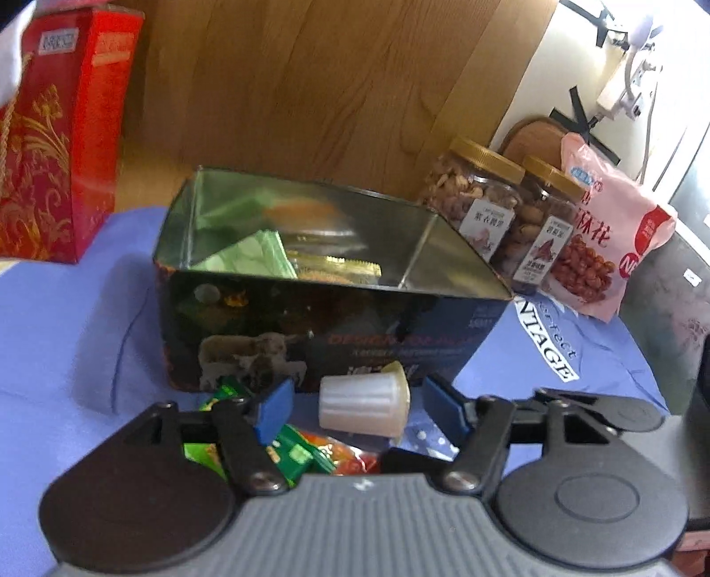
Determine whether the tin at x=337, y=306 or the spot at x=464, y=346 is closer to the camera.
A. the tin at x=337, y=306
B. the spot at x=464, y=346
A
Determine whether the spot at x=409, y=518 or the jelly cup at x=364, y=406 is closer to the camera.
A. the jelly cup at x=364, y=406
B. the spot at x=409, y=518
B
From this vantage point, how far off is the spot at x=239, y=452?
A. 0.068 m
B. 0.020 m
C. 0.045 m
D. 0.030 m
A
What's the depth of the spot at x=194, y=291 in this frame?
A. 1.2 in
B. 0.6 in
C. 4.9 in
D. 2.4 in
C
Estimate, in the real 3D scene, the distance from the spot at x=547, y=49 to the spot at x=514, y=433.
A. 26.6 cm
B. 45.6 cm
B
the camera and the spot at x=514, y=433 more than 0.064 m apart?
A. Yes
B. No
A
